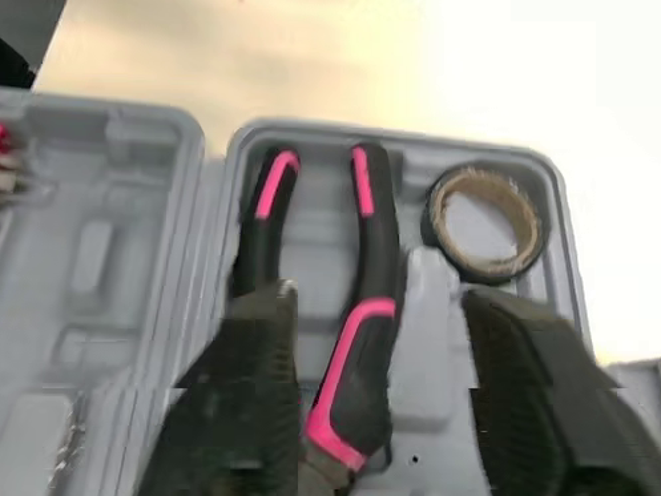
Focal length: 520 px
Q1. Is pixel (x=657, y=236) nearer than 18 inches to the camera or not? Answer yes or no.
A1. Yes.

Q2. I'm wondering how far pixel (x=166, y=315) is from pixel (x=333, y=201). (Unit: inches) Roughly is fine. Say it as you would aloud.
A2. Three inches.

Q3. Of the two, pixel (x=166, y=315) and pixel (x=333, y=201), which one is farther back?
A3. Pixel (x=333, y=201).

Q4. Guess how far pixel (x=83, y=318) is from the lens. (Unit: inches) Roughly is fine. Say it as you would aloud.
A4. Six inches.

Q5. How far off is pixel (x=399, y=451) from pixel (x=83, y=318), in inches? Roughly is fine. Say it as you would aloud.
A5. Four inches.

Q6. i need the depth for pixel (x=399, y=451)
(Unit: inches) Roughly is fine. Say it as you would aloud.
A6. Six inches.

Q7. does pixel (x=381, y=253) exceed 10 inches in distance from the camera
Answer yes or no.
A7. No.

